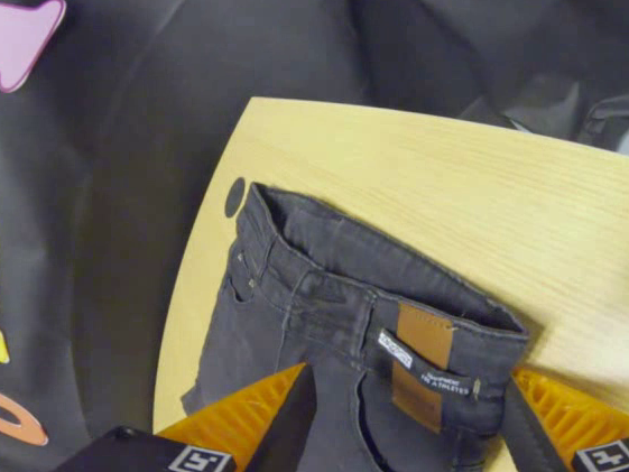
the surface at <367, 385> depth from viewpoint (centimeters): 18.4
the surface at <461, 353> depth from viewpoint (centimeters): 13.5
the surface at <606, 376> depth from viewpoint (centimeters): 9.8
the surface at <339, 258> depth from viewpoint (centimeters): 22.6
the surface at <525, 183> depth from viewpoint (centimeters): 15.0
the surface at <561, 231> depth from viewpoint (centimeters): 13.0
